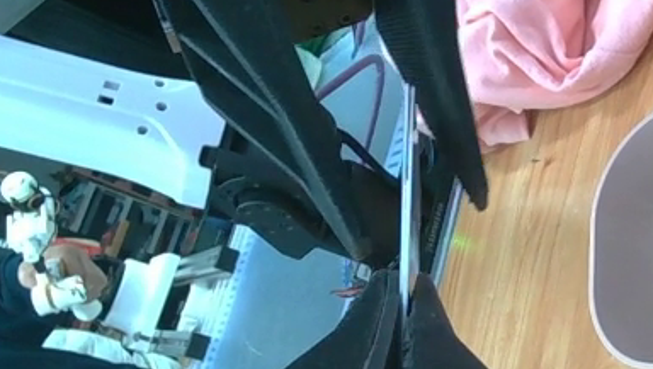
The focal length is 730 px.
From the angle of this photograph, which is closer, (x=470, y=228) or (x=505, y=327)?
(x=505, y=327)

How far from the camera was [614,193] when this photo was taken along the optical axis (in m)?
0.279

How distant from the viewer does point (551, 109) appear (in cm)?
41.3

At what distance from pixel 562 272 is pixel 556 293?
0.011 meters

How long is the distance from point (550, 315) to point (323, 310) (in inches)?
11.44

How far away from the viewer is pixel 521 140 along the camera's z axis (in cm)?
42.8

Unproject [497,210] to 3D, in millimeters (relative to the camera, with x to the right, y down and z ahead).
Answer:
(103, 15, 428)

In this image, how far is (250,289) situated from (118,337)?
16.42 inches

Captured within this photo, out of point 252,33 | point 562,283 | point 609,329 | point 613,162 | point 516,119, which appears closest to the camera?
point 252,33

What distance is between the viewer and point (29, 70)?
0.433 meters

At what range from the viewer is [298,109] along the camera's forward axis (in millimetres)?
179

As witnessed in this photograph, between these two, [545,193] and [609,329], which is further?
[545,193]

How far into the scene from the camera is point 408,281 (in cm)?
13.5

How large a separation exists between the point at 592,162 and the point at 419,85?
0.646 ft

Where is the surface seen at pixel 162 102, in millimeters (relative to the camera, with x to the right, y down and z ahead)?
(-93, -48, 445)

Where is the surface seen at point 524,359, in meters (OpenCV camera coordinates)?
(0.099, 0.087, 0.353)

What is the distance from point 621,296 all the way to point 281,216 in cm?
22.4

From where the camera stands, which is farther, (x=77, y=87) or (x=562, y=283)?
(x=77, y=87)

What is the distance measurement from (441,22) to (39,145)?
1.054ft

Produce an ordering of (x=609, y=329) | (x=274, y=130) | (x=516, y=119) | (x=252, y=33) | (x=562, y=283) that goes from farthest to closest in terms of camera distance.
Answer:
1. (x=516, y=119)
2. (x=562, y=283)
3. (x=609, y=329)
4. (x=274, y=130)
5. (x=252, y=33)

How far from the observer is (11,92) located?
424 mm

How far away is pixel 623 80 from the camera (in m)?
0.361

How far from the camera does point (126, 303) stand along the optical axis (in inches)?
46.11
